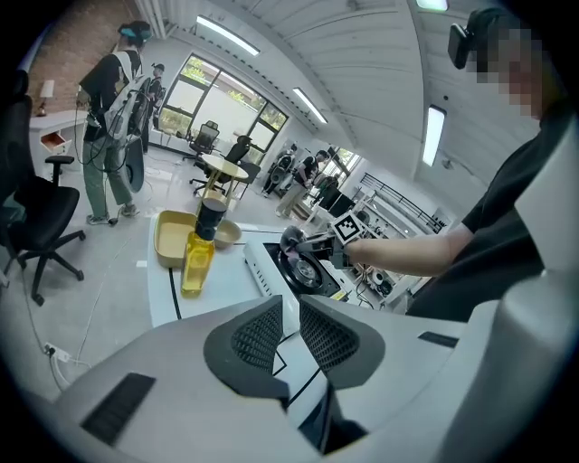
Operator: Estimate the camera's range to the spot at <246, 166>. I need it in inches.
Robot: 86.7 inches.
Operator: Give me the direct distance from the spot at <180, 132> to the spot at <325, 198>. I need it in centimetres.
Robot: 432.4 centimetres.
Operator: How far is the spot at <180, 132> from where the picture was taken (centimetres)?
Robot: 269.9 centimetres.
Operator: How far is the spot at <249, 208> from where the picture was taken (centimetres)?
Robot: 279.2 centimetres.
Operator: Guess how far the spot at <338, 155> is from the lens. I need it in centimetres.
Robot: 529.6 centimetres.
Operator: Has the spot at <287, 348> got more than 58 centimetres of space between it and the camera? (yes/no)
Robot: No.
